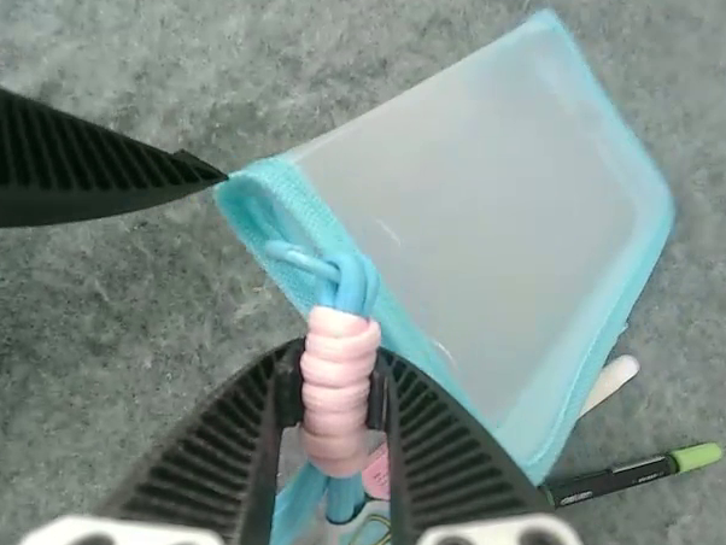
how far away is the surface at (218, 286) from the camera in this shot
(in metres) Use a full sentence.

Looking through the camera, the surface at (218, 286) is about 0.240 metres away.

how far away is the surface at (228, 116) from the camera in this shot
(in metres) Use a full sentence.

Looking through the camera, the surface at (228, 116) is about 0.254 metres away.

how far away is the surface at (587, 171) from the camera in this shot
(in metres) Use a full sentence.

Looking through the camera, the surface at (587, 171) is about 0.282 metres away.

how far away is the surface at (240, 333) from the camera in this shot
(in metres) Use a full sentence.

Looking through the camera, the surface at (240, 333) is about 0.238 metres away.

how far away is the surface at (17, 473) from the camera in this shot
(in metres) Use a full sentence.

Looking through the camera, the surface at (17, 473) is about 0.215 metres away.

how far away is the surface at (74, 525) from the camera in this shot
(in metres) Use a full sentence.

Looking through the camera, the surface at (74, 525) is about 0.073 metres away.

